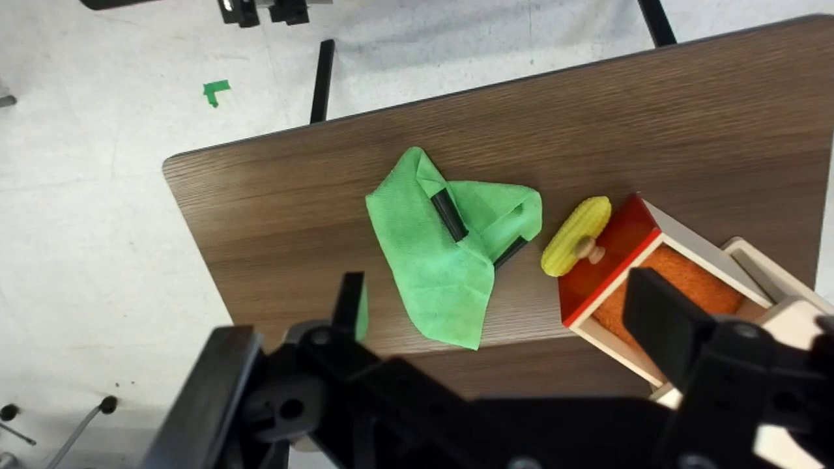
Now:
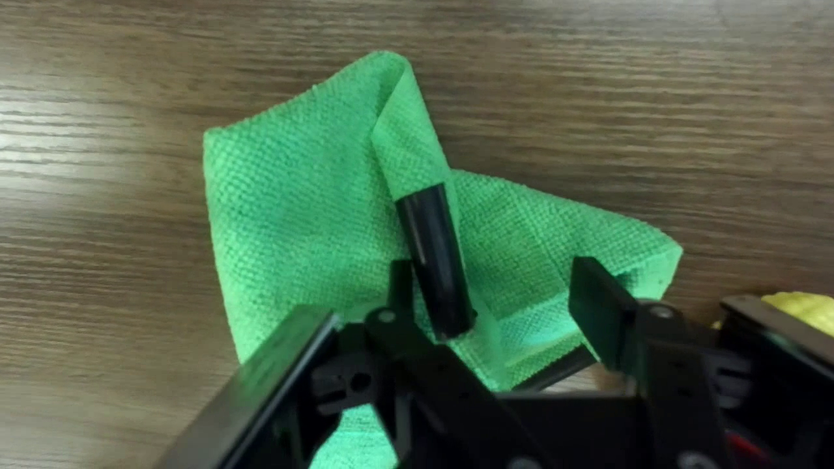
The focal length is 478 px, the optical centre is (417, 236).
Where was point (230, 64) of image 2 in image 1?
[361, 163]
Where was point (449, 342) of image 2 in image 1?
[457, 243]
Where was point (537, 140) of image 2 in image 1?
[477, 163]
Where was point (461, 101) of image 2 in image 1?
[445, 156]
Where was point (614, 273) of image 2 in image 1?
[514, 206]
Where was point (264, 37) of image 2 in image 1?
[370, 151]
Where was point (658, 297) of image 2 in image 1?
[538, 210]
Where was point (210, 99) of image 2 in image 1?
[356, 177]
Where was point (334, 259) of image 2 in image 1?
[413, 224]
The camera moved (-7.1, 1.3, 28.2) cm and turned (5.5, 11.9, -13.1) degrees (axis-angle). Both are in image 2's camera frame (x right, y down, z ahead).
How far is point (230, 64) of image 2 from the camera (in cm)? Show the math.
Match in image 1: (361, 163)
Lens distortion: small
Corrected for the turn = (361, 163) rotated by (-5.5, -11.9, 13.1) degrees = (272, 184)
Disparity in y = 184 - 64 = 120 px
Pixels from centre = 184 - 236 = -52 px
Depth = (focal length * move down - pixels from centre * move ahead) / disparity = (478 * 1.3 - (-52) * 28.2) / 120 = (621.4 - (-1466.4)) / 120 = 2087.8 / 120 = 17.4 cm
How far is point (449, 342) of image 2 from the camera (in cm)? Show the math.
Match in image 1: (457, 243)
Lens distortion: small
Corrected for the turn = (457, 243) rotated by (-5.5, -11.9, 13.1) degrees = (350, 287)
Disparity in x = 350 - 449 = -99 px
Pixels from centre = 350 - 417 = -67 px
Depth = (focal length * move right - pixels from centre * move ahead) / disparity = (478 * (-7.1) - (-67) * 28.2) / (-99) = (-3393.8 - (-1889.4)) / (-99) = -1504.4 / (-99) = 15.2 cm
